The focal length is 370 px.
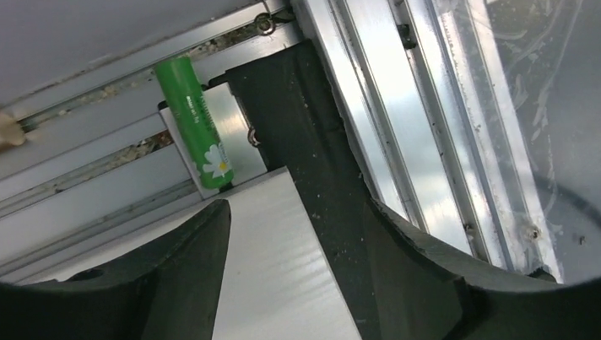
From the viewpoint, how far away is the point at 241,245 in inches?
7.47

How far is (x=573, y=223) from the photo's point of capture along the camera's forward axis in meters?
0.218

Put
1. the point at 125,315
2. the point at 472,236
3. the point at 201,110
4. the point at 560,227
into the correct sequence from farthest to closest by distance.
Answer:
the point at 560,227, the point at 472,236, the point at 201,110, the point at 125,315

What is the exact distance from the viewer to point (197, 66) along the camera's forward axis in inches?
7.11

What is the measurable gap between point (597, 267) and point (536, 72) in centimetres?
13.2

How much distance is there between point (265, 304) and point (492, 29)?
0.180 m

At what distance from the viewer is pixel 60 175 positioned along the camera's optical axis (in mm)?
182

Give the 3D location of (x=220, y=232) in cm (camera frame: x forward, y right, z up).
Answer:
(13.2, -2.9, -2.3)

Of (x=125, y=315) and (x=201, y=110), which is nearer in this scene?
(x=125, y=315)

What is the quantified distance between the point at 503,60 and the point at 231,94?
0.137 meters

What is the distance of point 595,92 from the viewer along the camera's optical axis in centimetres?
20.3

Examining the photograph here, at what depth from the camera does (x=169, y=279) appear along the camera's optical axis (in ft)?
0.265

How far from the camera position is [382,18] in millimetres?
163

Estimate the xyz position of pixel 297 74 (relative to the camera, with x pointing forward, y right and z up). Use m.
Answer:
(0.181, -0.001, 0.048)

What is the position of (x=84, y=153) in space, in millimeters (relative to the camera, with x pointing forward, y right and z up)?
(183, -109, 9)

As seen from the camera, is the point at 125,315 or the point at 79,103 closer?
the point at 125,315

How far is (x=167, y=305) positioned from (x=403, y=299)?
0.190 ft

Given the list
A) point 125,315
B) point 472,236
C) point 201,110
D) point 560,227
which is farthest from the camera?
point 560,227

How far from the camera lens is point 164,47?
178 millimetres

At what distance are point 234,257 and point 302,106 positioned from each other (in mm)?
86

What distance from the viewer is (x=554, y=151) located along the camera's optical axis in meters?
0.206

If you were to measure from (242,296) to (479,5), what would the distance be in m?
0.185

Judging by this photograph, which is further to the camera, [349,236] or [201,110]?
[349,236]
